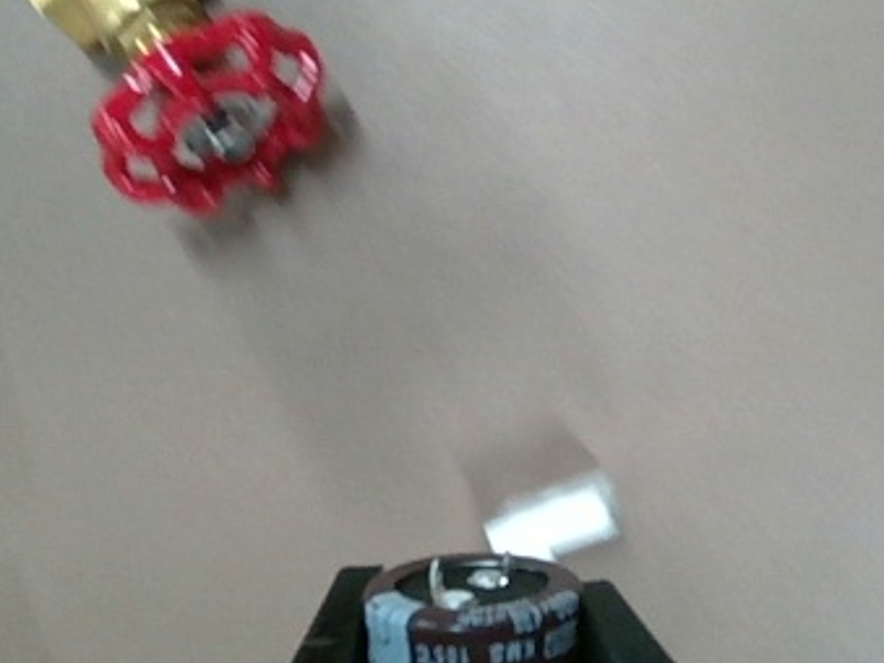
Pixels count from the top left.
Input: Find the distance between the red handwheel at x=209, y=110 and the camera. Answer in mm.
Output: 205
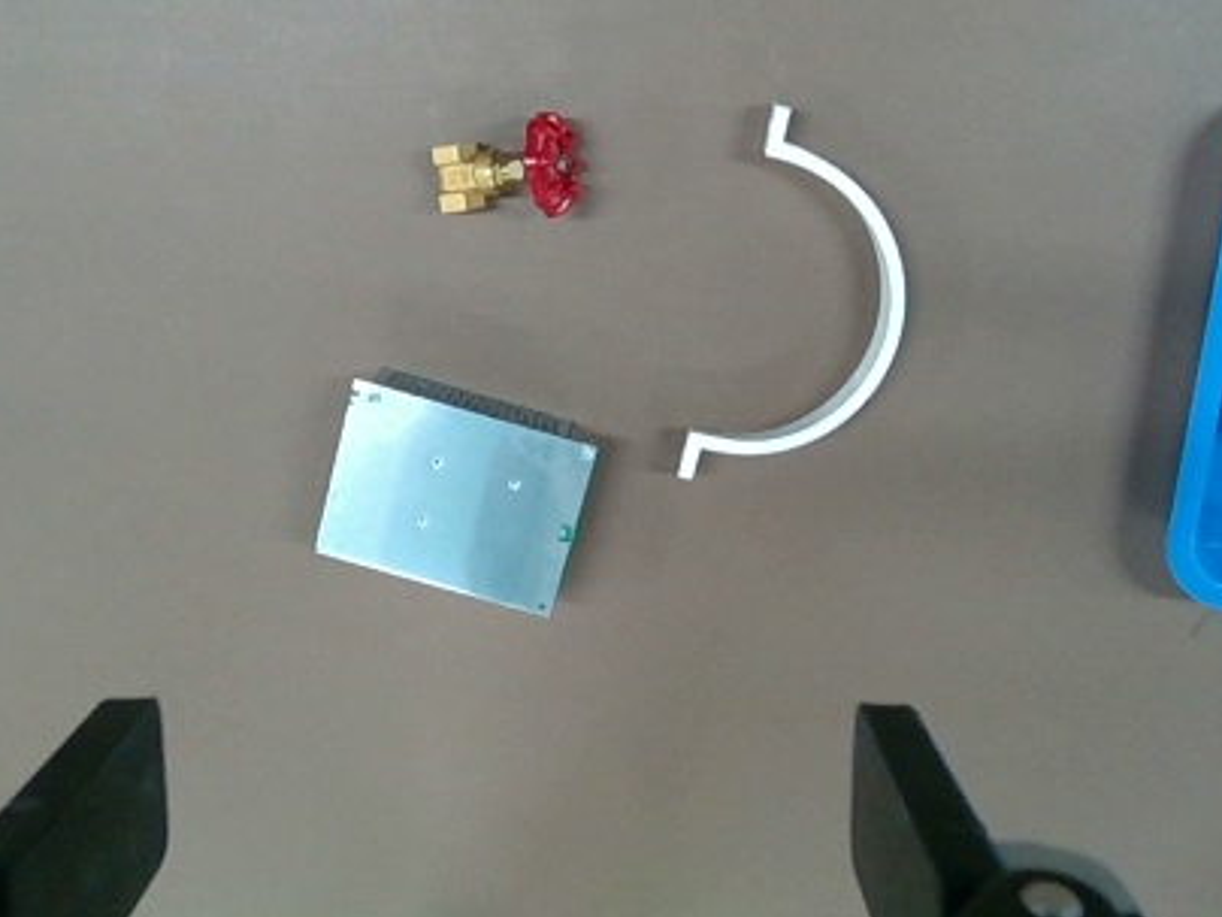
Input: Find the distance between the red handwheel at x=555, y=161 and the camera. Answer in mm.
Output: 572
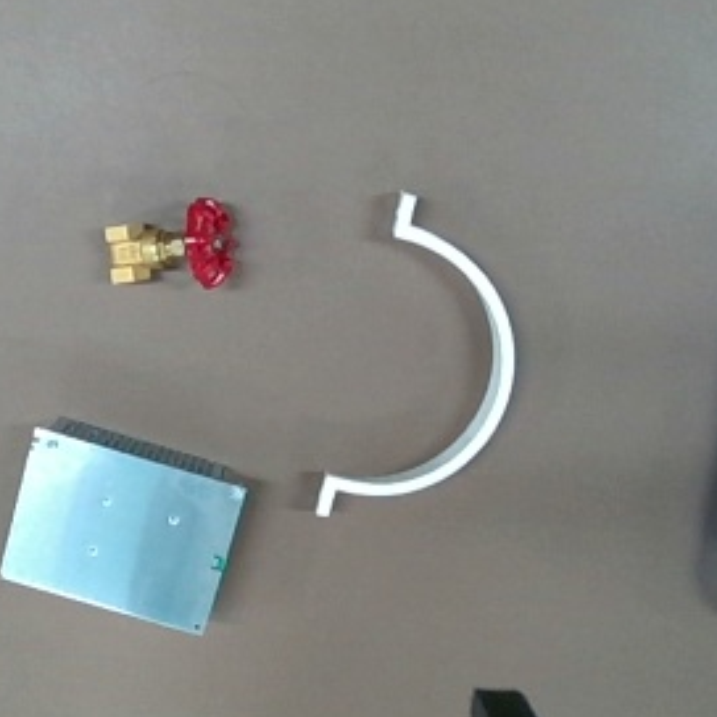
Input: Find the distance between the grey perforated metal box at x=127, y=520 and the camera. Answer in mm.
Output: 608
